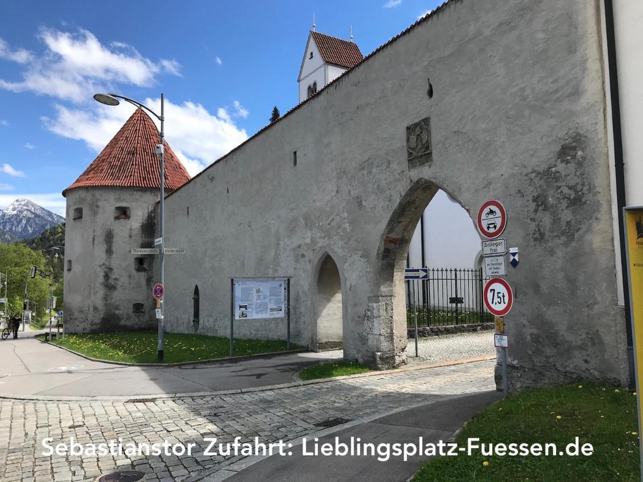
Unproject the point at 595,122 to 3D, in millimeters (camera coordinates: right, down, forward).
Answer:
(4313, -1870, 7438)

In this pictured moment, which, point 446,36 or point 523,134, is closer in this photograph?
point 523,134

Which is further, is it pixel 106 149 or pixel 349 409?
pixel 106 149

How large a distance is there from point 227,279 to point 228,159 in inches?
222

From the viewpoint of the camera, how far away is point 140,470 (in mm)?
5488

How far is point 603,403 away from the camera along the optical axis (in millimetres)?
6016

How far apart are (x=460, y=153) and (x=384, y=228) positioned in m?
2.82

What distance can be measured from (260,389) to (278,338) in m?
7.75

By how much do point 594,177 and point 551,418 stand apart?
12.8 feet

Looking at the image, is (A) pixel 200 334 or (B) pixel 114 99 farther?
(A) pixel 200 334

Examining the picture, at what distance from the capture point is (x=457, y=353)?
1448cm

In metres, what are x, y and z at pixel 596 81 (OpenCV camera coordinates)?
(4.37, -2.54, 7.51)

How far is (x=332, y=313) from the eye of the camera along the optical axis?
1570cm

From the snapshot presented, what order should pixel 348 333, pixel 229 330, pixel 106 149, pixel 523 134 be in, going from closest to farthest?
pixel 523 134 → pixel 348 333 → pixel 229 330 → pixel 106 149

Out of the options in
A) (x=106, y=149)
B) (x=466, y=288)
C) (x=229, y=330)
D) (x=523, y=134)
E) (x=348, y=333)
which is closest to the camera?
(x=523, y=134)

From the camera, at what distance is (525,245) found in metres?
8.38

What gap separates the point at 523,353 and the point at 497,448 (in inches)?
144

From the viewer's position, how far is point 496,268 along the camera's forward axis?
6.83 metres

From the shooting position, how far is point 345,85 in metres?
13.9

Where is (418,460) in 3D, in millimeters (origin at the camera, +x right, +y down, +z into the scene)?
(1104, 2512, 5406)

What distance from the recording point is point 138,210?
31.1m

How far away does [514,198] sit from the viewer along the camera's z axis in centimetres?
865

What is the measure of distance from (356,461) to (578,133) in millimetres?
6126
